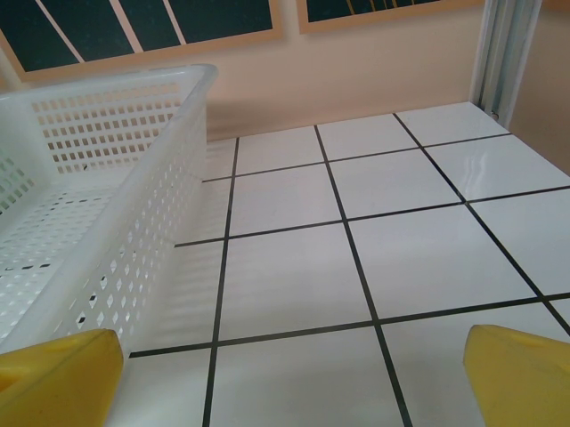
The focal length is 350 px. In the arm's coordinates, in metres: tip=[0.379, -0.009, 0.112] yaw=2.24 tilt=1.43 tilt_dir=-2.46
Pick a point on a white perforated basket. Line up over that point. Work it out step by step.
White perforated basket: at (98, 196)
Going straight down, the gripper lands: below the picture
Error right in the picture ≈ -0.217 m
Error up in the picture ≈ 0.267 m
Picture right, in the arm's axes = (cos(yaw), sin(yaw)) = (cos(2.24), sin(2.24)) = (-0.620, 0.784)
Picture up, in the arm's axes = (-sin(yaw), cos(yaw)) = (-0.784, -0.620)
Move = error right × picture right + error up × picture up = -0.217 × (-0.620, 0.784) + 0.267 × (-0.784, -0.620) = (-0.075, -0.336) m
Target = tip + move = (0.379, -0.009) + (-0.075, -0.336) = (0.304, -0.345) m
Distance to move = √((-0.075)² + (-0.336)²) = 0.344 m
Already lined up (within 0.02 m)? 0.344 ≥ 0.02, so no
